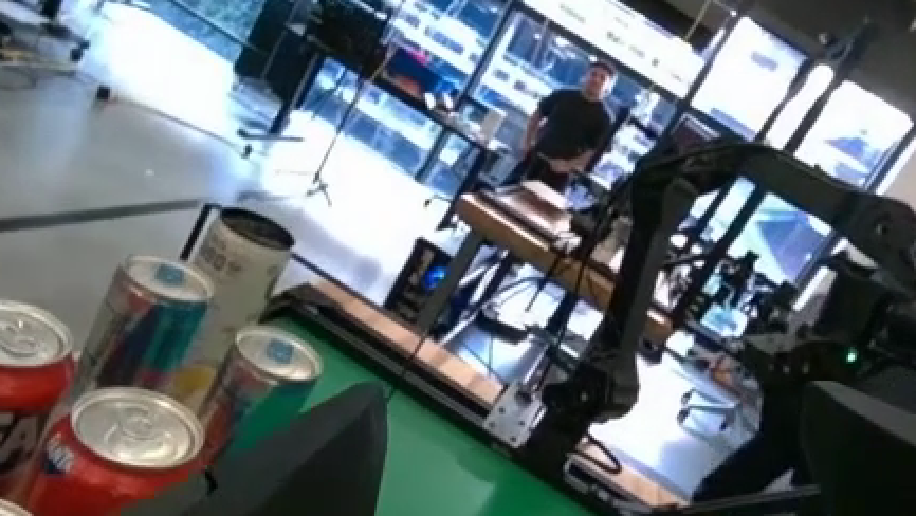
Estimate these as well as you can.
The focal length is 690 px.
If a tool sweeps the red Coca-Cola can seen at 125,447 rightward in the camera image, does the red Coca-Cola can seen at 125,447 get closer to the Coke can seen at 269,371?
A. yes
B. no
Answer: A.
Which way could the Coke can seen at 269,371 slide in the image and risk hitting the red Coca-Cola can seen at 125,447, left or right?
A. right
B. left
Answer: B.
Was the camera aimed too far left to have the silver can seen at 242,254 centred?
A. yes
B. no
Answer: B.
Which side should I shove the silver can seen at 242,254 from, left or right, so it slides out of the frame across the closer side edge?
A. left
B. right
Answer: B.
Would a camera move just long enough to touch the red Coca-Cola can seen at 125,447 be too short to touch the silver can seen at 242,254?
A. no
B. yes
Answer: B.
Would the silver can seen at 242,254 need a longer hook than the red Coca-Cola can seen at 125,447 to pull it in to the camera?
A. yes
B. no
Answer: A.
